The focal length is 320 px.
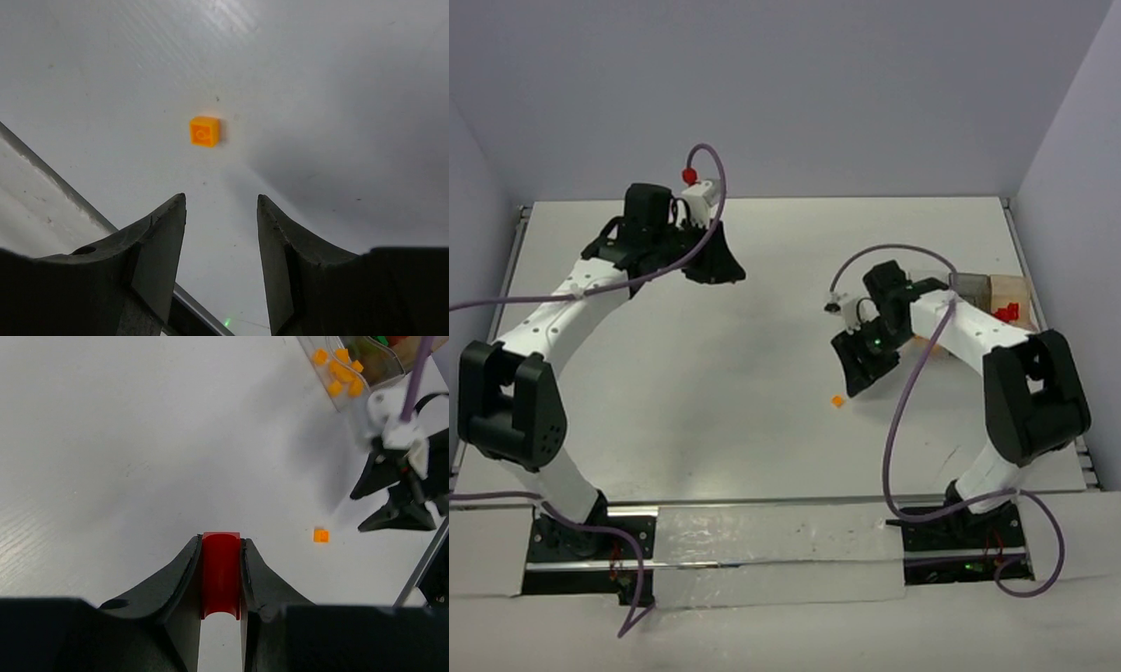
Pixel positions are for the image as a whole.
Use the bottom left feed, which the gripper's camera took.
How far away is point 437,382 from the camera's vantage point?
56.5 centimetres

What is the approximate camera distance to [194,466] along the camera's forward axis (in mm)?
350

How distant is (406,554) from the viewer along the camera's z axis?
19.36 inches

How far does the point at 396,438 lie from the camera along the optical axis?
0.805 feet

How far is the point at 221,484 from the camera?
363 mm

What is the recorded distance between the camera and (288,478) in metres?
0.403

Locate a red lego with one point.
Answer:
(221, 577)

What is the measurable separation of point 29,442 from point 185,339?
196 millimetres

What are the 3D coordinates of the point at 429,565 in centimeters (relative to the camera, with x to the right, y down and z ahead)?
(32.7, 9.9, 49.9)

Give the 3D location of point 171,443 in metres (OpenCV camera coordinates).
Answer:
(-0.055, -0.064, 0.341)

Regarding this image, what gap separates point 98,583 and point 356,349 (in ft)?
1.493

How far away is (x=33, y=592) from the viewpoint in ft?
0.911

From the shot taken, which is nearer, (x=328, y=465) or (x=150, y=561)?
(x=150, y=561)

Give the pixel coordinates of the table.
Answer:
[121,428]

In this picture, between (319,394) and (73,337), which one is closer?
(73,337)

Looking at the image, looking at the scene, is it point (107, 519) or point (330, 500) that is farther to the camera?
point (330, 500)

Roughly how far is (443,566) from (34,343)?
2.060 ft

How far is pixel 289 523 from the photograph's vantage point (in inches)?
15.71

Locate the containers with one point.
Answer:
[306, 339]

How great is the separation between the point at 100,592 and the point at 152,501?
98 mm
